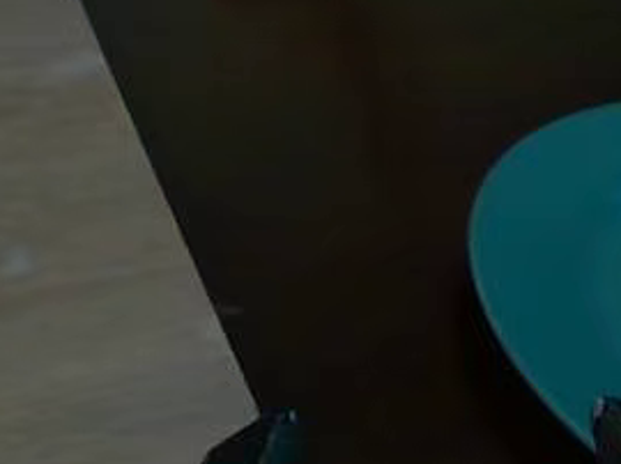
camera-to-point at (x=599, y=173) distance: 29.9 centimetres.
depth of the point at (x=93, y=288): 23.0 centimetres.
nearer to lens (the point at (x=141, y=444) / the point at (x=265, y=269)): The point at (x=141, y=444).
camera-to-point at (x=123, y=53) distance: 36.9 centimetres.
